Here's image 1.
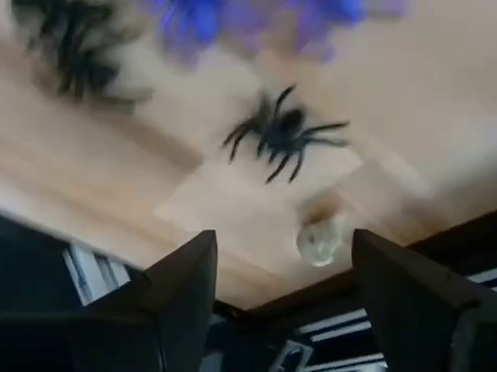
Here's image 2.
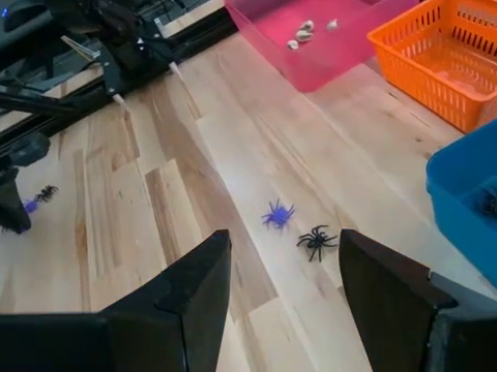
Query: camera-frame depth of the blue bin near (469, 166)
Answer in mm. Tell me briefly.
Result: 245 millimetres or so.
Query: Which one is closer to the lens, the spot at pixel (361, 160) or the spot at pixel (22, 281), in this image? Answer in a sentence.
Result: It looks like the spot at pixel (361, 160) is nearer.
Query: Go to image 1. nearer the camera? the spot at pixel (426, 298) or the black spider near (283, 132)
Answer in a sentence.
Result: The closer one is the spot at pixel (426, 298).
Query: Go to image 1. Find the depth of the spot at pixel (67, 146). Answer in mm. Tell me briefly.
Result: 113 millimetres, roughly.
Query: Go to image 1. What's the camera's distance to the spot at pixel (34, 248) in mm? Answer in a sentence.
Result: The camera is 170 millimetres from the spot at pixel (34, 248).
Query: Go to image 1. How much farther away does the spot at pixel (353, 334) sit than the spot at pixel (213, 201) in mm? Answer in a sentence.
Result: It's 41 millimetres deeper.
